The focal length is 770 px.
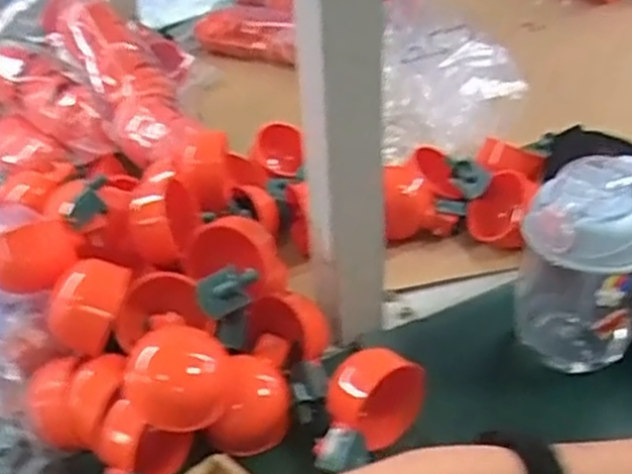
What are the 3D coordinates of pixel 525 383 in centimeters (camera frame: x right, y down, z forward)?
(15.0, 10.5, 55.6)

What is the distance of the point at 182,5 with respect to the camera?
4.034ft

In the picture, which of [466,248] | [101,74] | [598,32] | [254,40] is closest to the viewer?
[466,248]

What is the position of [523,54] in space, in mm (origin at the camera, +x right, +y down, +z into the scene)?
(311, -273, 1164)

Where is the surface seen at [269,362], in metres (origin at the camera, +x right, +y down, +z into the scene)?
(-0.032, 0.086, 0.525)

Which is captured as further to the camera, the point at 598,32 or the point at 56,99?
the point at 598,32

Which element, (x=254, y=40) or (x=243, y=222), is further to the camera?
(x=254, y=40)

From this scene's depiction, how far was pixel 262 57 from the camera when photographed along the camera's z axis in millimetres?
1024

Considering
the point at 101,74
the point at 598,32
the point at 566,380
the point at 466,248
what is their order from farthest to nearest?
the point at 598,32 → the point at 101,74 → the point at 466,248 → the point at 566,380

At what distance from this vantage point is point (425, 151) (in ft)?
2.326

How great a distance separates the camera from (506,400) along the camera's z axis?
556 millimetres

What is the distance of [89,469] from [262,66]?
0.648 meters

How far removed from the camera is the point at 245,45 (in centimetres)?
101.7

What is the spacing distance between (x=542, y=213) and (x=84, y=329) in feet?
0.990

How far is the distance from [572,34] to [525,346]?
70.5cm

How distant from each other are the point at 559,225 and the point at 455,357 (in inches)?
5.40

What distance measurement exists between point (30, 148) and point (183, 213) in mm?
268

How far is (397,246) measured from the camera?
68.2 cm

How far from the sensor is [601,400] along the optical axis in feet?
1.797

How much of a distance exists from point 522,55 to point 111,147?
682 mm

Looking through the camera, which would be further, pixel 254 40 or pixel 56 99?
pixel 254 40

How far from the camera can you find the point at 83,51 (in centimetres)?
74.5

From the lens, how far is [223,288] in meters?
0.508
